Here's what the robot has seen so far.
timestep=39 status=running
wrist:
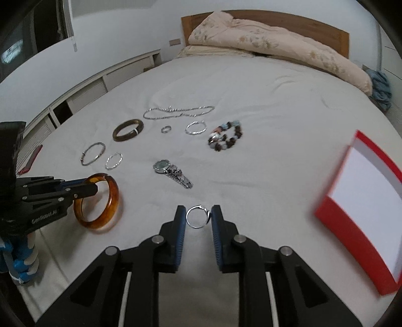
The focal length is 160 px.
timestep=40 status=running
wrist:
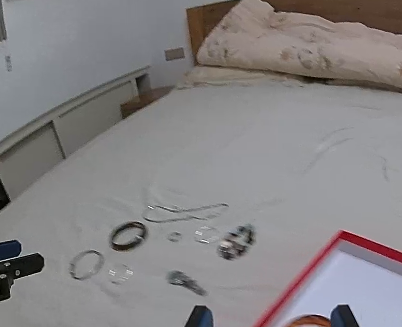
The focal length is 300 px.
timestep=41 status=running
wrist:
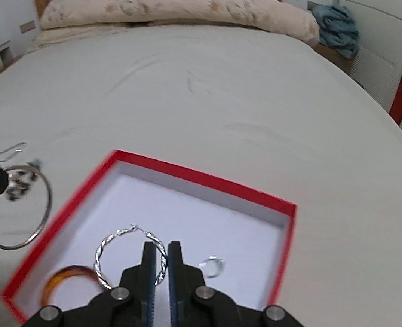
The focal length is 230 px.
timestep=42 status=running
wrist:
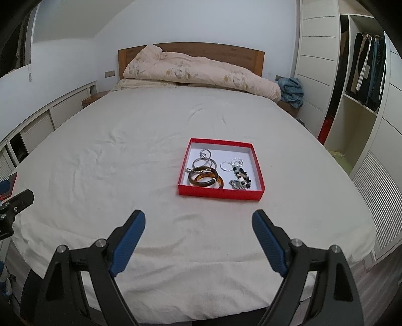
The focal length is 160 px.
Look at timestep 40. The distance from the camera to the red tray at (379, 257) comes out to 0.343m.
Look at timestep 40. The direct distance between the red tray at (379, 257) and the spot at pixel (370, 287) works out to 0.048m.
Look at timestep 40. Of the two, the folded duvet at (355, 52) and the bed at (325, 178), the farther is the folded duvet.
